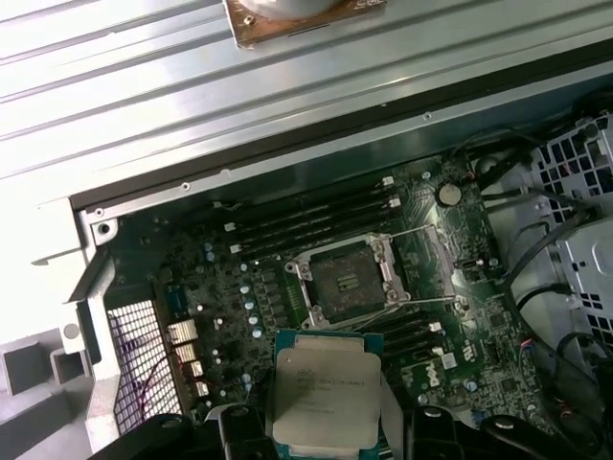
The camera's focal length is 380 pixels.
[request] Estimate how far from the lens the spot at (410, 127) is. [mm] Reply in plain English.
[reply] The estimated depth of the spot at (410, 127) from the camera is 207 millimetres.
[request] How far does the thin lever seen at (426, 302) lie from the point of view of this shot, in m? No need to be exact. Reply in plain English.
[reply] The thin lever seen at (426, 302) has a depth from the camera of 0.35 metres.
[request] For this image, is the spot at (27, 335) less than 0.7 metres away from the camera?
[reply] Yes
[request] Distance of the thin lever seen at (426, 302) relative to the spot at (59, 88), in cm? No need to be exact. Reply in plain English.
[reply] Measured point to point, the spot at (59, 88) and the thin lever seen at (426, 302) are 42 centimetres apart.
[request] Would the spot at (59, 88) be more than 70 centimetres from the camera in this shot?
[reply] No
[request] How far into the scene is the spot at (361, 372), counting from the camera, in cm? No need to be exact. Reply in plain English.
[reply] The z-distance from the camera to the spot at (361, 372) is 15 centimetres.
